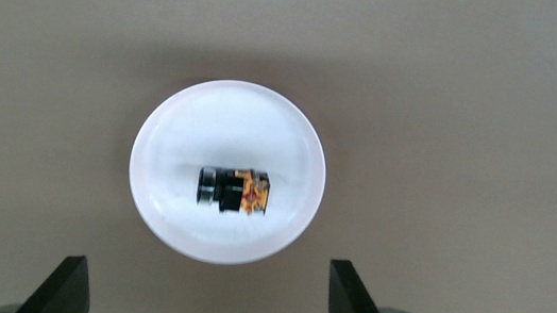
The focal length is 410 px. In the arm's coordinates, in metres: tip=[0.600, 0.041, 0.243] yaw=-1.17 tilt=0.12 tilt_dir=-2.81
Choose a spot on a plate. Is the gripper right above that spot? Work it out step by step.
Plate: at (228, 124)
Spot straight below the gripper: (227, 125)
Gap right in the picture ≈ 0.001 m
Gap up in the picture ≈ 0.002 m
Picture right, in the arm's axes = (cos(yaw), sin(yaw)) = (cos(-1.17), sin(-1.17)) = (0.390, -0.921)
Picture up, in the arm's axes = (-sin(yaw), cos(yaw)) = (0.921, 0.390)
Move = gap right · picture right + gap up · picture up = 0.001 · (0.390, -0.921) + 0.002 · (0.921, 0.390) = (0.002, 0.000) m
New position = tip + move = (0.600, 0.041) + (0.002, 0.000) = (0.602, 0.041) m
Distance to move = √(0.002² + 0.000²) = 0.002 m
Lined up (within 0.02 m)? 0.002 < 0.02, so yes
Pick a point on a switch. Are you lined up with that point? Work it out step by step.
Switch: at (235, 192)
Spot straight below the gripper: (227, 125)
Gap right in the picture ≈ 0.006 m
Gap up in the picture ≈ -0.057 m
Picture right, in the arm's axes = (cos(yaw), sin(yaw)) = (cos(-1.17), sin(-1.17)) = (0.390, -0.921)
Picture up, in the arm's axes = (-sin(yaw), cos(yaw)) = (0.921, 0.390)
Move = gap right · picture right + gap up · picture up = 0.006 · (0.390, -0.921) + (-0.057) · (0.921, 0.390) = (-0.050, -0.028) m
New position = tip + move = (0.600, 0.041) + (-0.050, -0.028) = (0.550, 0.013) m
Distance to move = √((-0.050)² + (-0.028)²) = 0.057 m
Lined up (within 0.02 m)? 0.057 ≥ 0.02, so no
